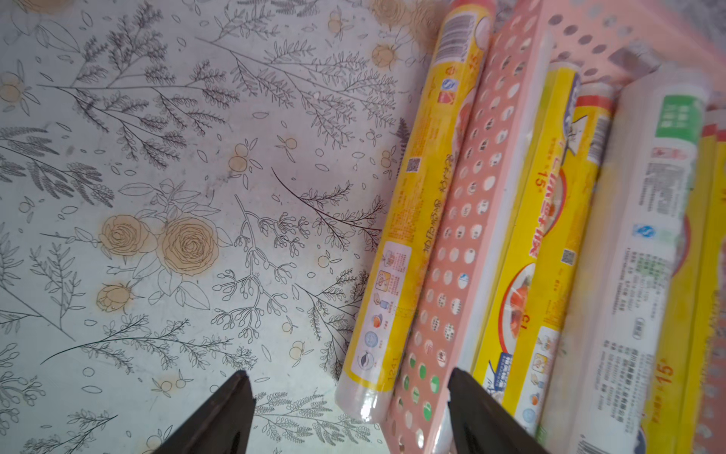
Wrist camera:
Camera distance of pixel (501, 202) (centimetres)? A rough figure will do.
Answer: around 14 cm
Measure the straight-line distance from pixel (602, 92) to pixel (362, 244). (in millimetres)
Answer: around 240 mm
